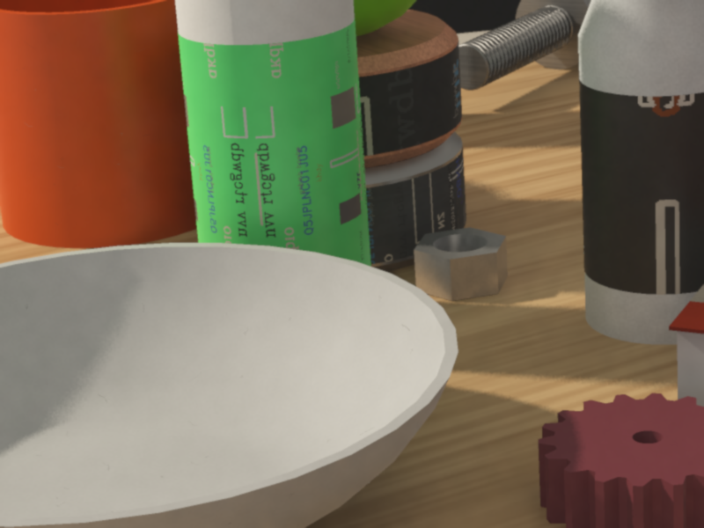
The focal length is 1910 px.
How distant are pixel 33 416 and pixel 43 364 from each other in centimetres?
1.8

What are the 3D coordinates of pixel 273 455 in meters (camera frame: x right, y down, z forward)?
(-0.019, 0.047, 0.473)

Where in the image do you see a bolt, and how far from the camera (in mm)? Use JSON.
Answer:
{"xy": [524, 42], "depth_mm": 789}

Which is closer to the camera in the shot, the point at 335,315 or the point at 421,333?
the point at 421,333

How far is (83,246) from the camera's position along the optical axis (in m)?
0.646

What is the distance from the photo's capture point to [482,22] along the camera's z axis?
3.601ft

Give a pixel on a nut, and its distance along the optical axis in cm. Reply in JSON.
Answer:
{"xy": [461, 264], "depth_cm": 57.3}

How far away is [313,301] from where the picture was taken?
50.6cm

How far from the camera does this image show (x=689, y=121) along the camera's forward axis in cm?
51.2

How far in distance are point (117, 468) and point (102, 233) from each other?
18.4 centimetres

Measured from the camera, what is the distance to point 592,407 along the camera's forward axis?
45.8cm

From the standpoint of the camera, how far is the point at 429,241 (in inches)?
23.14

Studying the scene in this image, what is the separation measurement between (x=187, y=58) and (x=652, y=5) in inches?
5.00

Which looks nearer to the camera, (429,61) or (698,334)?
(698,334)

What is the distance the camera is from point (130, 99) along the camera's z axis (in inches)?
24.83

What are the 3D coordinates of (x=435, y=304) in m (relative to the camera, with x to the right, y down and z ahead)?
(0.020, 0.010, 0.470)

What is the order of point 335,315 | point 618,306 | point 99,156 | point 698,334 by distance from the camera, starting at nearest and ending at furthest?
point 698,334
point 335,315
point 618,306
point 99,156

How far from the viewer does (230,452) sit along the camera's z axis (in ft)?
1.561

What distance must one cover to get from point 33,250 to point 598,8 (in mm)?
227
